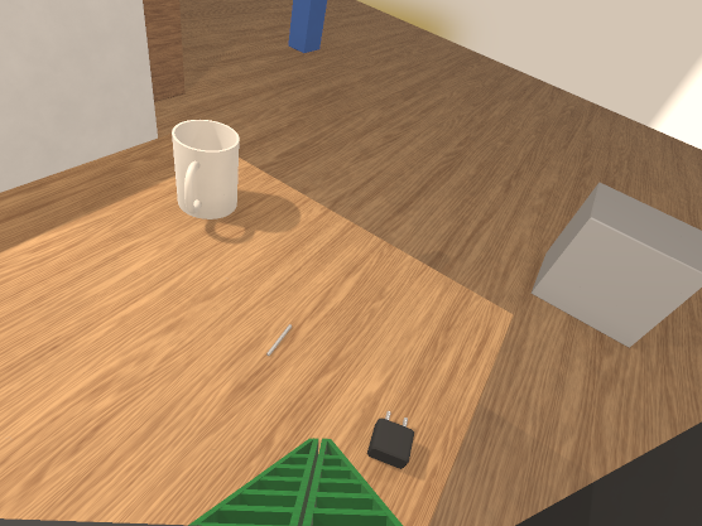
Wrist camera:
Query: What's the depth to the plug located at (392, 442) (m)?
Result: 0.39 meters
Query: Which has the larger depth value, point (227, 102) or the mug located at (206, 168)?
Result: point (227, 102)
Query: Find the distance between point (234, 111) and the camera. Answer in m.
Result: 2.21 meters
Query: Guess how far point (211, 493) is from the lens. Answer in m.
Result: 0.35 meters
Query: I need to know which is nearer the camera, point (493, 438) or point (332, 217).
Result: point (332, 217)
